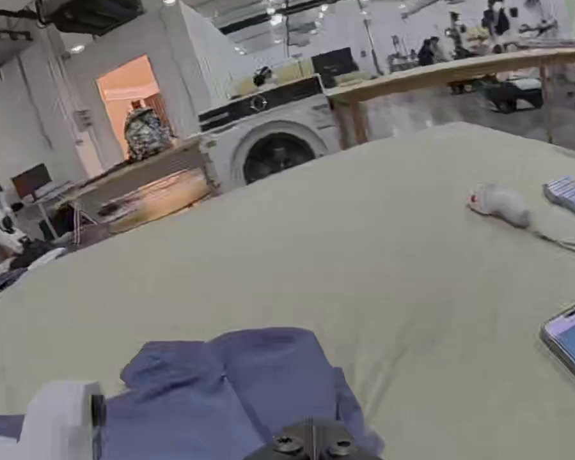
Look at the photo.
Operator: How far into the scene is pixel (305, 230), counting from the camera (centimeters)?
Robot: approximately 66.7 centimeters
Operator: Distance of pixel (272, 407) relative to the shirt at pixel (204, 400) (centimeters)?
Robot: approximately 7.4 centimeters
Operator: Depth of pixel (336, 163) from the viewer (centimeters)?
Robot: approximately 105.3 centimeters
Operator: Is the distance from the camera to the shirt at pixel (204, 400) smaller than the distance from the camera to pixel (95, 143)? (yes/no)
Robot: yes
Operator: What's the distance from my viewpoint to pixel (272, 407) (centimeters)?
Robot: approximately 28.7 centimeters
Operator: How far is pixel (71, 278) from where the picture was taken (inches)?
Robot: approximately 36.4 inches
